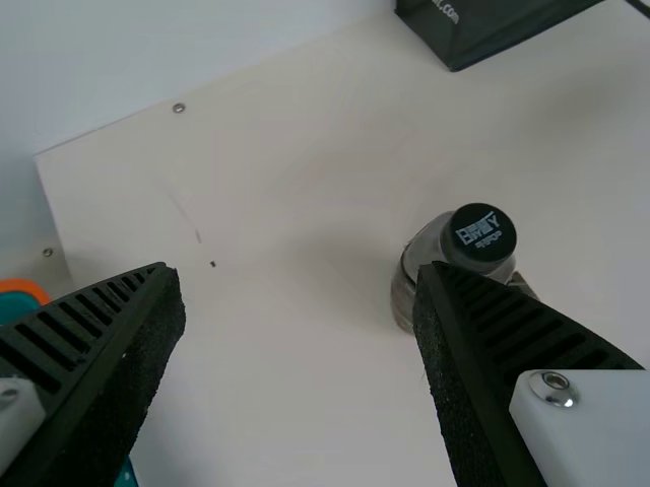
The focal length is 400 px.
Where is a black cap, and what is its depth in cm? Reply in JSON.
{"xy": [479, 232], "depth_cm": 22.2}
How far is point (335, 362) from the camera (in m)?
0.354
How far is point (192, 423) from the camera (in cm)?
33.6
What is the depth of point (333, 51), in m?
0.504
